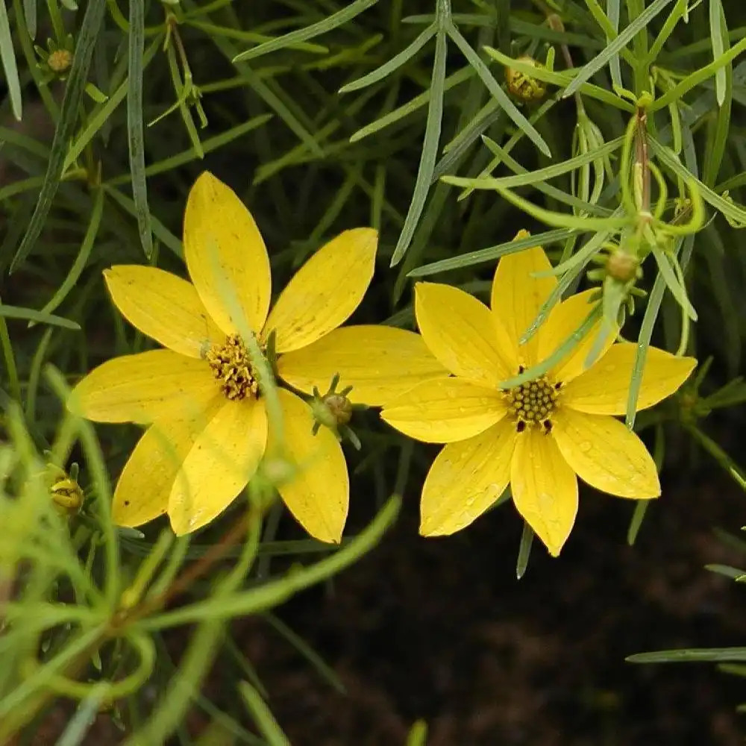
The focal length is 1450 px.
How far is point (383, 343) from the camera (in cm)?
20.4
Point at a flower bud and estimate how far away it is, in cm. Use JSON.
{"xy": [525, 82], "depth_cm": 19.9}
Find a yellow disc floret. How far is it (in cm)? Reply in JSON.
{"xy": [233, 368], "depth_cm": 20.9}
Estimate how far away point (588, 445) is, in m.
0.201
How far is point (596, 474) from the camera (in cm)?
19.7
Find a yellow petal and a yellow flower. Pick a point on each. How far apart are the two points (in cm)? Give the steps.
Yellow petal: at (362, 362), depth: about 20.4 cm
Yellow flower: at (227, 379), depth: about 20.8 cm
Offset in the image plane: about 2.0 cm
Depth offset = 20.8 - 20.4 = 0.4 cm
Total distance = sqrt(offset in the image plane^2 + depth offset^2) = sqrt(2.0^2 + 0.4^2) = 2.0 cm
